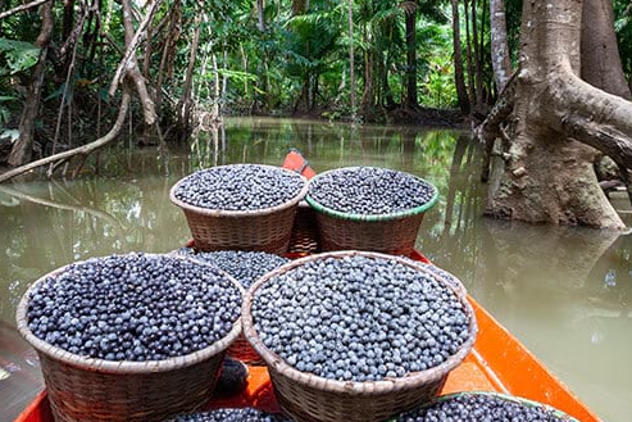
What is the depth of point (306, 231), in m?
2.953
